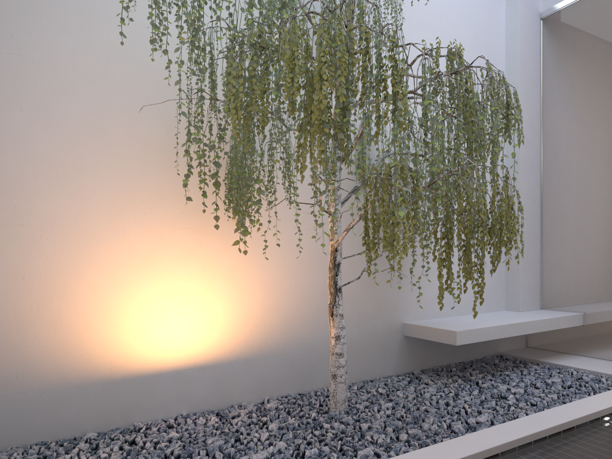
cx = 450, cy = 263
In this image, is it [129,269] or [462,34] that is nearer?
[129,269]

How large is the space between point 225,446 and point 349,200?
74.6 inches

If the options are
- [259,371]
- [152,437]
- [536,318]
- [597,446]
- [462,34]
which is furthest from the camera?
[462,34]

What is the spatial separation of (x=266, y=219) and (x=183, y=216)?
0.51 m

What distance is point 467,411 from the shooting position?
303 cm

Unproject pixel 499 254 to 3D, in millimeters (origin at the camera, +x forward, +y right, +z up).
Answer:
(2541, 261, 43)

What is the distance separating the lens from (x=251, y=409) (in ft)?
10.5

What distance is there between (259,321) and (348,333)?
26.8 inches

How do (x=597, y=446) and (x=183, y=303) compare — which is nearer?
(x=597, y=446)

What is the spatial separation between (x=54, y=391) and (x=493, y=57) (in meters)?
4.12

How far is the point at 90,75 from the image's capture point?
2.79 metres

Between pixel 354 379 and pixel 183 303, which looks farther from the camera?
pixel 354 379

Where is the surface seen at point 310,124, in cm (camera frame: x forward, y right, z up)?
(225, -62, 62)

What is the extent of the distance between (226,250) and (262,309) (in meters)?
0.46

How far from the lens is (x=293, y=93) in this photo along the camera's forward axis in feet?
6.66

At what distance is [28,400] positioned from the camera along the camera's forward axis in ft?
8.66

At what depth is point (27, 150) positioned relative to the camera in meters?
2.63

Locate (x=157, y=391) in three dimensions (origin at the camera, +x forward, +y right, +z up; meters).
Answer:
(3.01, -1.72, -0.76)

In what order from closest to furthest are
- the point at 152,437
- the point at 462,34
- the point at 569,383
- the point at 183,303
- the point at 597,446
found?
the point at 597,446 → the point at 152,437 → the point at 183,303 → the point at 569,383 → the point at 462,34

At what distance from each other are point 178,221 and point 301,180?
49.9 inches

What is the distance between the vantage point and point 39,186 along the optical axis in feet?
8.73

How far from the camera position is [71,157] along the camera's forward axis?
9.00 feet

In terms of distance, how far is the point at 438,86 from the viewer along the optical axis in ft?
9.12
